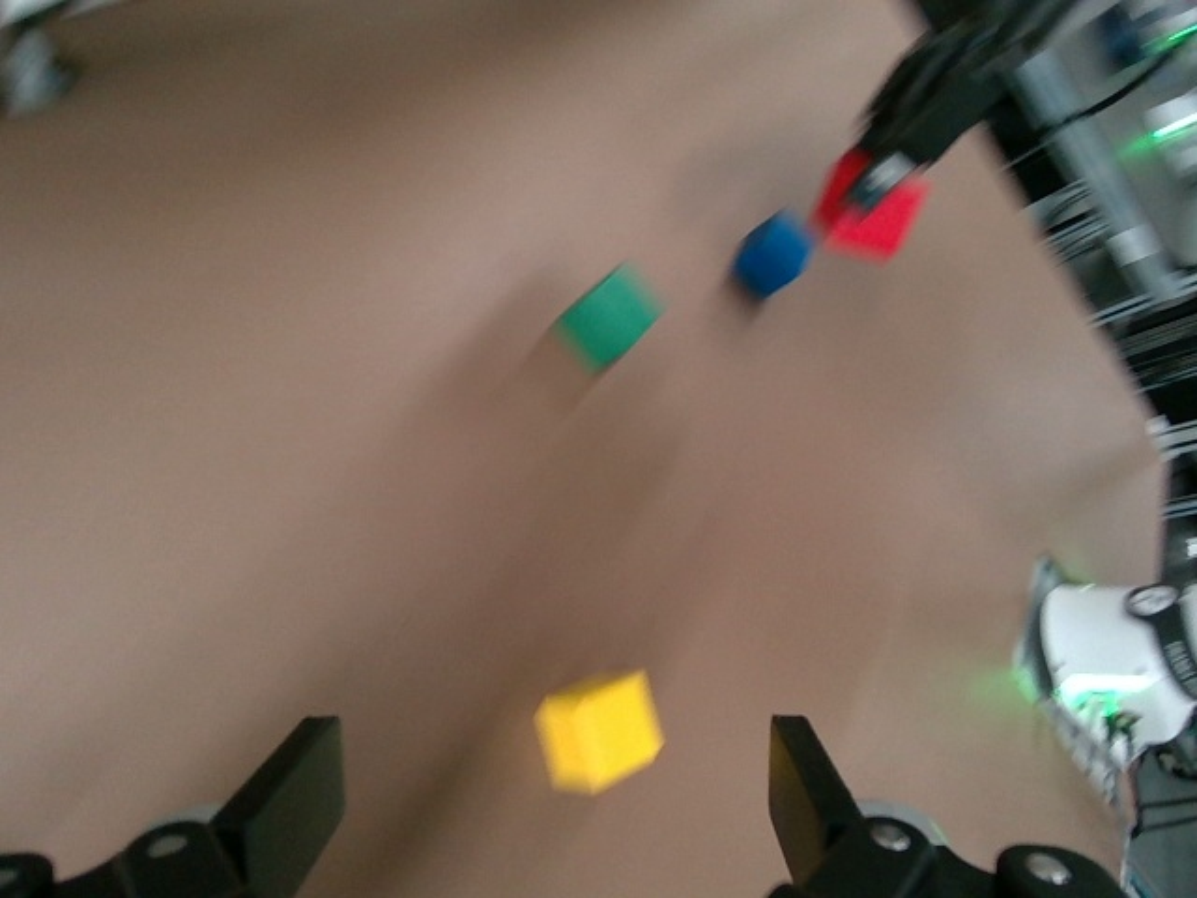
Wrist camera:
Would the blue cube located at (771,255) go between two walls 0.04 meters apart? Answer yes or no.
no
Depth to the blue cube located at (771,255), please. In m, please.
0.687 meters
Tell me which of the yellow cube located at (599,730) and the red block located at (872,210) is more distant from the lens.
the red block
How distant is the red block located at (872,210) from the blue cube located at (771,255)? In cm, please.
15.3 centimeters
